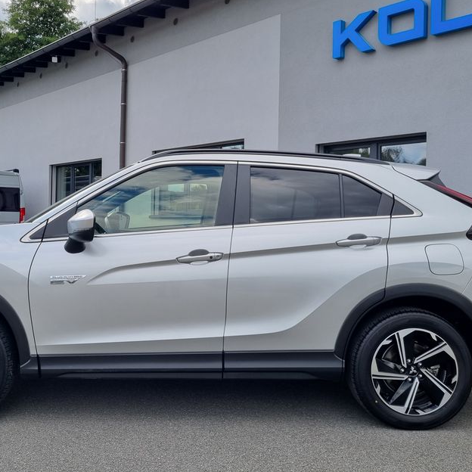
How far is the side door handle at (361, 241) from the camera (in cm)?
334.1
